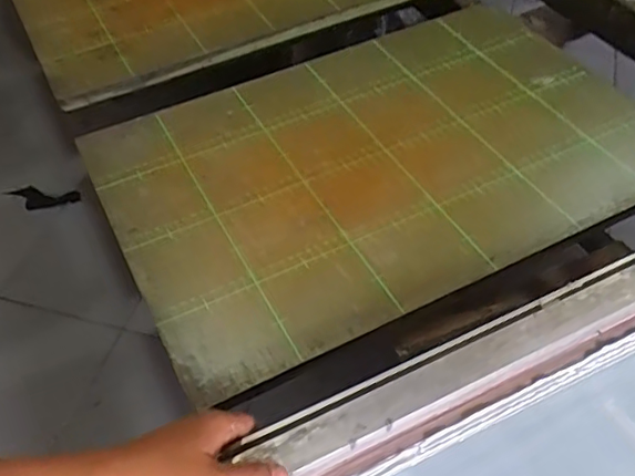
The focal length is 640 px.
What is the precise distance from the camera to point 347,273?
1.982 ft

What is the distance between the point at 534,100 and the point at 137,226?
47.4cm

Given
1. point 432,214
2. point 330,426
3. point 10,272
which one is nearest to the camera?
point 330,426

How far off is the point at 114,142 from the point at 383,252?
348 millimetres

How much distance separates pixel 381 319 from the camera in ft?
1.870

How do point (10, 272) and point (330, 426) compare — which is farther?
point (10, 272)

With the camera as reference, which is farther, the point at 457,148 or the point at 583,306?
the point at 457,148

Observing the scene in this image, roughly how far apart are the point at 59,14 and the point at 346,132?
511 millimetres

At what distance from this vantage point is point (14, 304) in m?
1.753

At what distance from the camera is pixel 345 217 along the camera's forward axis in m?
0.648

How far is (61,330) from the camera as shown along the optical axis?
169.4cm

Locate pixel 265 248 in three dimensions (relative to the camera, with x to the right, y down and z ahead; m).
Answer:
(-0.051, 0.010, 0.621)

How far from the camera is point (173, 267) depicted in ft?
2.022

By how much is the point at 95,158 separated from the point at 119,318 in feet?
3.414

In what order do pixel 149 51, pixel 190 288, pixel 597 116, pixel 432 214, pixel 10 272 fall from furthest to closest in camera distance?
1. pixel 10 272
2. pixel 149 51
3. pixel 597 116
4. pixel 432 214
5. pixel 190 288

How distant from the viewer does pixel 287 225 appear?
645 mm

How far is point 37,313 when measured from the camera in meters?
1.737

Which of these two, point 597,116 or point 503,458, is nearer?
point 503,458

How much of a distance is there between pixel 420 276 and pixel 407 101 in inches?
10.14

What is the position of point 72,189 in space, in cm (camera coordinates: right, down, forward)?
(-74.2, -14.5, 193.7)

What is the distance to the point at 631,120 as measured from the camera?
72.9cm

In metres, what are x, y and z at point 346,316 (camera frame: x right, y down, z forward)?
(0.026, 0.071, 0.572)

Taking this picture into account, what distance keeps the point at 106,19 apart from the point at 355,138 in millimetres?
442
